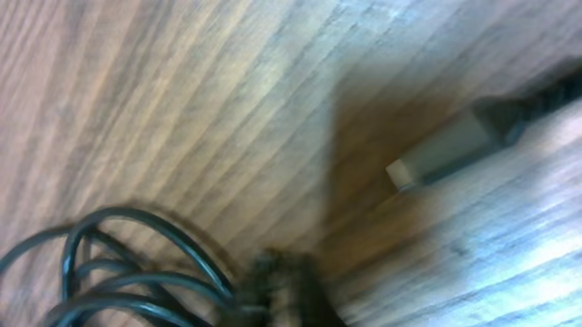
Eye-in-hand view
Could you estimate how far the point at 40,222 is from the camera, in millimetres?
132 mm from the camera.
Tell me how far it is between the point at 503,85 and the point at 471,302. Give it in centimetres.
About 6.1 cm.
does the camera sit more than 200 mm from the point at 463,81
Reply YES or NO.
NO.
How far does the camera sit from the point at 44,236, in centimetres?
It's 13.1 cm away.
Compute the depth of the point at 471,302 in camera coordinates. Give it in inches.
3.3 in.
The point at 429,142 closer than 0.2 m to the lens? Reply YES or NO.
YES.
